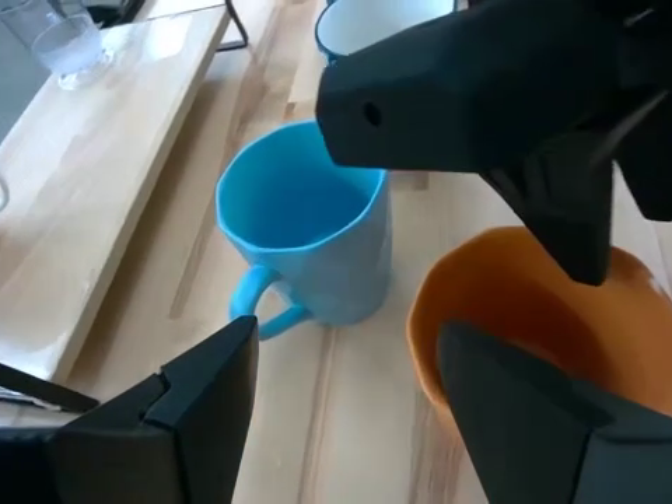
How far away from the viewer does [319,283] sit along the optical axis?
9.01 inches

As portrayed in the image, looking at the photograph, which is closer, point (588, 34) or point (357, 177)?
point (588, 34)

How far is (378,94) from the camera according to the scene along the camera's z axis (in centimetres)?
9.9

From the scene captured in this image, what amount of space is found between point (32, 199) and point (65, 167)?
3.7cm

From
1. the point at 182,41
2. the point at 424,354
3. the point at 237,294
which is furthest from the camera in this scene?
the point at 182,41

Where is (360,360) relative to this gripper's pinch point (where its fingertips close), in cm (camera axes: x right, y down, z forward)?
(1.1, 4.4, 15.9)

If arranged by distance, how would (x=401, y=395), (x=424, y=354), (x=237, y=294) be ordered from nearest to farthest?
(x=424, y=354)
(x=237, y=294)
(x=401, y=395)

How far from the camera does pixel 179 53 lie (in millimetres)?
427

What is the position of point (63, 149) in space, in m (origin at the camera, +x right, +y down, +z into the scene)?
(-0.241, -0.091, 0.386)

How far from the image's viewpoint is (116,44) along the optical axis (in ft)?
1.542

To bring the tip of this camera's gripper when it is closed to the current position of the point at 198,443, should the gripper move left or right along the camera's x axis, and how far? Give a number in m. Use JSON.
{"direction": "left", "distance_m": 0.023}

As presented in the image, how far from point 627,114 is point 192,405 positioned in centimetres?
12.0

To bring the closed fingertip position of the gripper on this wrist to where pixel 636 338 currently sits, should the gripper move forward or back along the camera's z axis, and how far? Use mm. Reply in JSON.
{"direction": "forward", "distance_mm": 58}

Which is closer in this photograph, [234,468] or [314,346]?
[234,468]

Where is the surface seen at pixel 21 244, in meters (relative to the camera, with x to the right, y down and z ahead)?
(-0.239, -0.006, 0.328)

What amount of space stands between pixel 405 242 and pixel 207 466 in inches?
9.84

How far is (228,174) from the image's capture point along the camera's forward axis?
24.0 cm

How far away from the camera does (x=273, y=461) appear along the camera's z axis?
0.247 metres

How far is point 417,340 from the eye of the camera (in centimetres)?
16.9

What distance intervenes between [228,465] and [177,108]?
0.357 metres

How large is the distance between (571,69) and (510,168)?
0.189 ft

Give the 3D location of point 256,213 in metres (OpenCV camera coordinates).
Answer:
(-0.046, -0.022, 0.260)

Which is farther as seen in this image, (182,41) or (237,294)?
(182,41)

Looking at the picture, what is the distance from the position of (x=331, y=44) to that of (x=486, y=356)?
239mm

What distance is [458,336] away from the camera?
0.096 metres

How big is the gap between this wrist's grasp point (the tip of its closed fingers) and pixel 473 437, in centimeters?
3.5

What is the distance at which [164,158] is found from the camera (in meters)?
0.359
